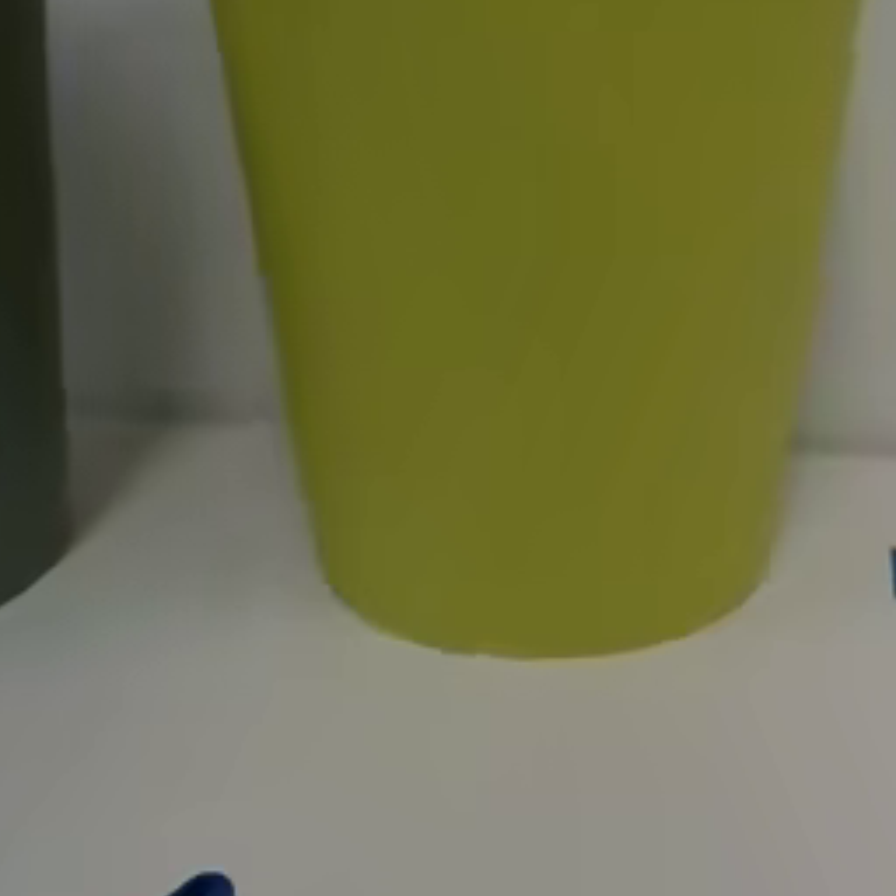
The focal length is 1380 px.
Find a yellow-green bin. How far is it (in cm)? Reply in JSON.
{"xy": [537, 201], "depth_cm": 34.8}
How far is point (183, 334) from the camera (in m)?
0.57
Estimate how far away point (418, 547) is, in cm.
40.6
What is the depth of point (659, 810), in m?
0.35
